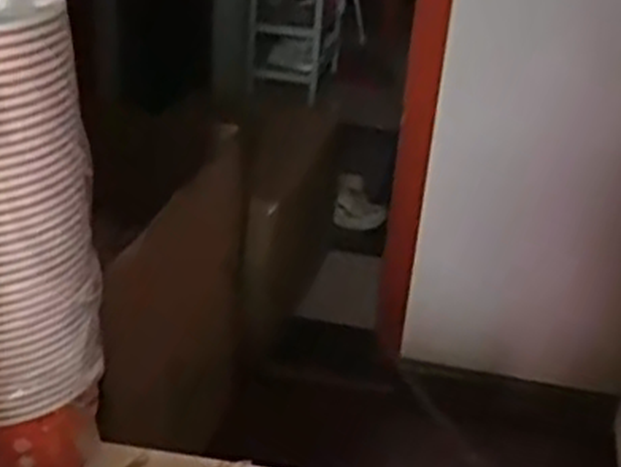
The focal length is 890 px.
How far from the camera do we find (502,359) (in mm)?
2168

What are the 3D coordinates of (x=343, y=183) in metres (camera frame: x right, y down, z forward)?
(0.107, -0.159, 2.901)

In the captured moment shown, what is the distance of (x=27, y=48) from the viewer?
0.57 meters

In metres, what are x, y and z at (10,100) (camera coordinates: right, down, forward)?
(-0.194, -0.085, 0.579)

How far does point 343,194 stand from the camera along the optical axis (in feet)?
9.42

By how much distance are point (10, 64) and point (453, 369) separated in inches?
70.68

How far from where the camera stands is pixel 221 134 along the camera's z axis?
1.76 m

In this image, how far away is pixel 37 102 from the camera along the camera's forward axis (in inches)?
23.45

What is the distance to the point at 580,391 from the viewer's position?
218.6cm

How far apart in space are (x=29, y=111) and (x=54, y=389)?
0.720 feet

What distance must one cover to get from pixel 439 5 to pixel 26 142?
0.94 m

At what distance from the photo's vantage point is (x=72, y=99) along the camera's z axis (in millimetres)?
627

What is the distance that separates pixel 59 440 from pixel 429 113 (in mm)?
1043

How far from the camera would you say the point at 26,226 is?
0.61 meters

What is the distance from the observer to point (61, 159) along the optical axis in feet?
2.06

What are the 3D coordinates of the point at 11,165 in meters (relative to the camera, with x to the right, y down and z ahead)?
(-0.199, -0.045, 0.595)

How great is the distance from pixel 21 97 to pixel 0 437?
0.27m
